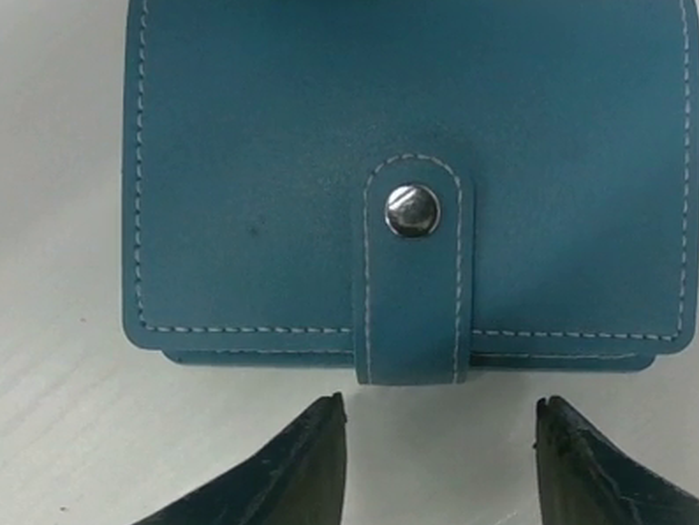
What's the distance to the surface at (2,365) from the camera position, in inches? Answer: 6.6 inches.
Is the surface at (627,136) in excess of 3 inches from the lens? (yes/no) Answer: Yes.
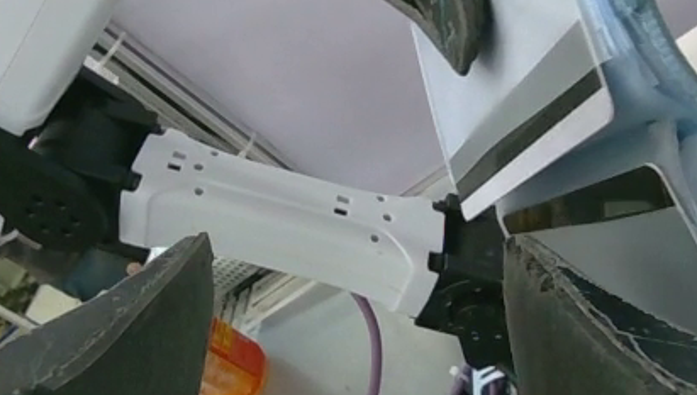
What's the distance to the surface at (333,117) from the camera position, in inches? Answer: 31.5 inches.
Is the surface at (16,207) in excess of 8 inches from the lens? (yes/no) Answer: Yes.
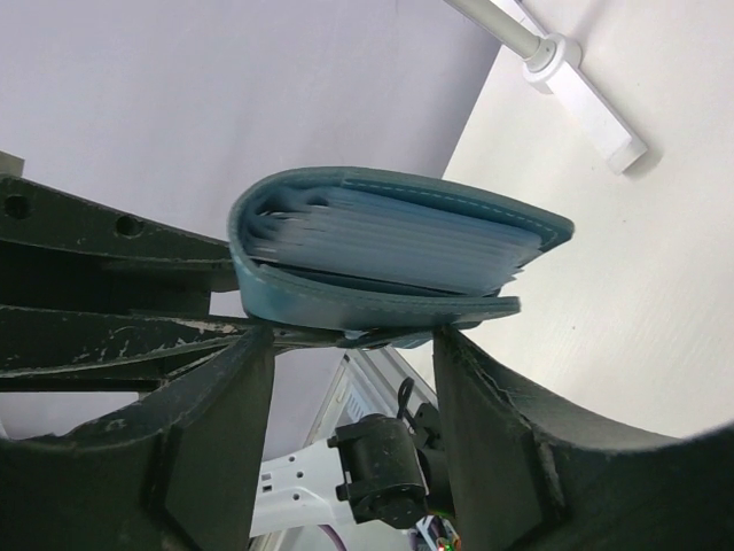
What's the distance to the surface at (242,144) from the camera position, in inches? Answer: 23.8 inches.
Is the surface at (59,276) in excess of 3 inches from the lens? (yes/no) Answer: Yes.
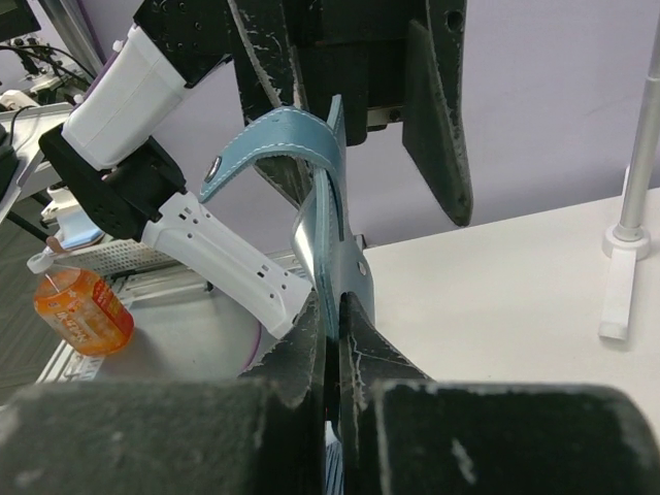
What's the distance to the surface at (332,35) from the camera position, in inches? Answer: 7.6 inches.
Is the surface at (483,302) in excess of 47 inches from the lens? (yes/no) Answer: No.
